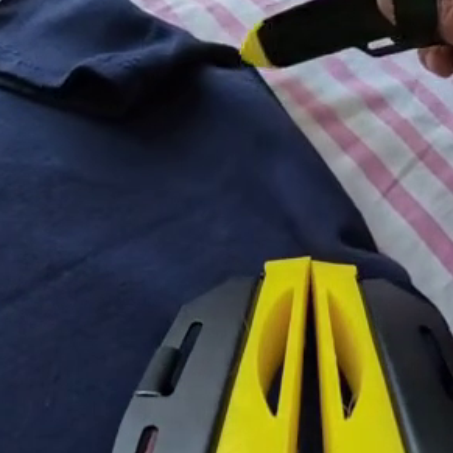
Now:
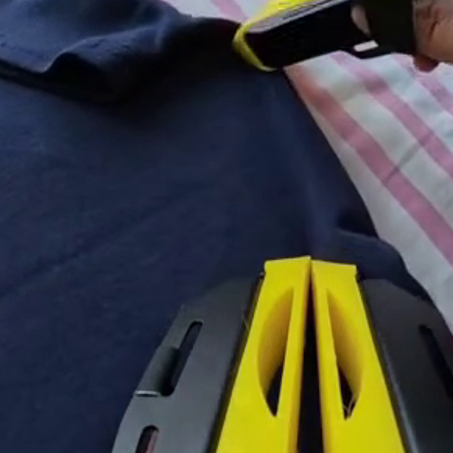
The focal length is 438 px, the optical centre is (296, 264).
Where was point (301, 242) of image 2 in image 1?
[302, 246]
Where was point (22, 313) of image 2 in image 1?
[34, 316]
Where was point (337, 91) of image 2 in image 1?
[339, 107]
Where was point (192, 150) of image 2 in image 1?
[198, 164]
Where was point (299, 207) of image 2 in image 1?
[301, 219]
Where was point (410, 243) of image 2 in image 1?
[409, 252]
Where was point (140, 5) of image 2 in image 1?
[151, 27]
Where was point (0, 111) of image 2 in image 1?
[16, 125]
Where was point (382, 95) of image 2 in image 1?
[382, 111]
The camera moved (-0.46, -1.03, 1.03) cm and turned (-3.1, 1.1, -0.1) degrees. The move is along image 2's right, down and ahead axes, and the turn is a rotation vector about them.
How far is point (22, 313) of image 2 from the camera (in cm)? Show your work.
Match in image 1: (34, 316)
Lens distortion: too large to triangulate
Estimated depth ≈ 23.5 cm
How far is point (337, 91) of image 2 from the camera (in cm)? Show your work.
Match in image 1: (339, 107)
Lens distortion: too large to triangulate
Estimated depth ≈ 35.6 cm
